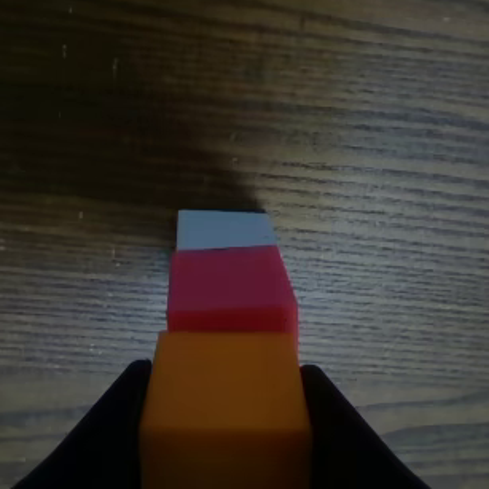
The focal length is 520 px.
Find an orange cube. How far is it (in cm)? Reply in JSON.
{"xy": [223, 418], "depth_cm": 7.8}
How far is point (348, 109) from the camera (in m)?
0.140
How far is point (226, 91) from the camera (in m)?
0.136
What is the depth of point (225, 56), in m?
0.133
